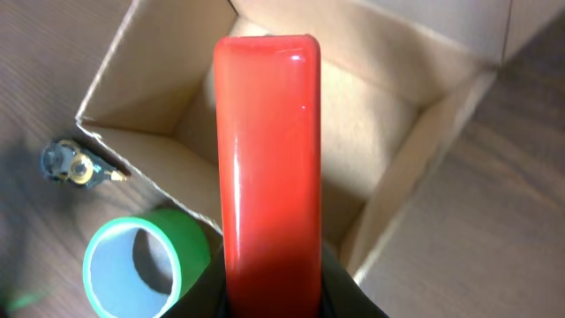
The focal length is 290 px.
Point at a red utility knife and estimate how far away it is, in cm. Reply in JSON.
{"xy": [266, 65], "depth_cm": 5.9}
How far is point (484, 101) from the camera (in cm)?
21.7
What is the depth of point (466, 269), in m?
0.22
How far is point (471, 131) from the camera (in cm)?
21.8
